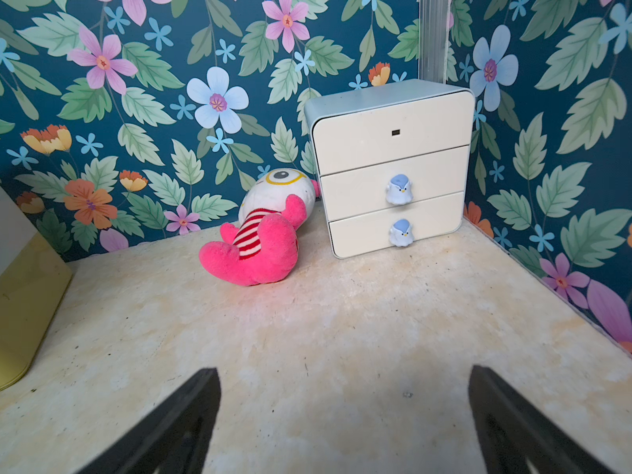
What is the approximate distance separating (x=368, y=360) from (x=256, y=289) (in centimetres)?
16.2

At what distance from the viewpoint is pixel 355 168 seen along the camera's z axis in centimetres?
29.1

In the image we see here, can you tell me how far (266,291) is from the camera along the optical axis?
0.327 meters

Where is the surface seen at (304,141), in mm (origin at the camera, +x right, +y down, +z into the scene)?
(-19, -162, 482)

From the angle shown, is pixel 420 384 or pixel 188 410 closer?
pixel 188 410

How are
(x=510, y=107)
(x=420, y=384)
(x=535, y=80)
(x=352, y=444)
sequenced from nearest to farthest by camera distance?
(x=352, y=444), (x=420, y=384), (x=535, y=80), (x=510, y=107)

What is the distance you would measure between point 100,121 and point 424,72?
52.3 centimetres

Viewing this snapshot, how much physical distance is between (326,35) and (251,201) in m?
0.275

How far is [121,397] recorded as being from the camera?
0.836 feet

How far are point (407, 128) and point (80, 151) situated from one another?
0.489 metres

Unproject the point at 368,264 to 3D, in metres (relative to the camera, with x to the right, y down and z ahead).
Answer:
(0.068, 0.031, 0.331)

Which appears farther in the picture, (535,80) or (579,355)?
(535,80)

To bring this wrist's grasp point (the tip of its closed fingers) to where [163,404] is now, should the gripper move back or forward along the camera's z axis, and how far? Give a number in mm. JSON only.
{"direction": "back", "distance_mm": 19}

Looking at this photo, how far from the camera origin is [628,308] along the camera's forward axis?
232 mm

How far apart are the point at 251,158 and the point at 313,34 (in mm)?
210

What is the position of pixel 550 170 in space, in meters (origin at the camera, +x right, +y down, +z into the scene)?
(0.270, -0.071, 0.283)

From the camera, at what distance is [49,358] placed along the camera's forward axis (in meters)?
0.311

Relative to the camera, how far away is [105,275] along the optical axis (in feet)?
1.403

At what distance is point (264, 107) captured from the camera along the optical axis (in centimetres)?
44.5

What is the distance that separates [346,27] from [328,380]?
462mm

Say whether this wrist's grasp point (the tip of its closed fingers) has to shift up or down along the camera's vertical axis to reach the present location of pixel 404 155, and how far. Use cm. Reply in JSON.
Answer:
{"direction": "up", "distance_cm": 13.4}

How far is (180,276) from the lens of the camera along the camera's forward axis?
0.389m

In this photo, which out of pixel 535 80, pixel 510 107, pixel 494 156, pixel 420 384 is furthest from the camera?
pixel 494 156

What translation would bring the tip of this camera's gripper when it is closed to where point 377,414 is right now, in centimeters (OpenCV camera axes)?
(3.8, 7.4, 10.0)

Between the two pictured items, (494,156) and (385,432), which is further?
(494,156)

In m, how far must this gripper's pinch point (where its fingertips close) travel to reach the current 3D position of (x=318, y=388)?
0.142

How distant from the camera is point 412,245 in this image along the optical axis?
1.125 ft
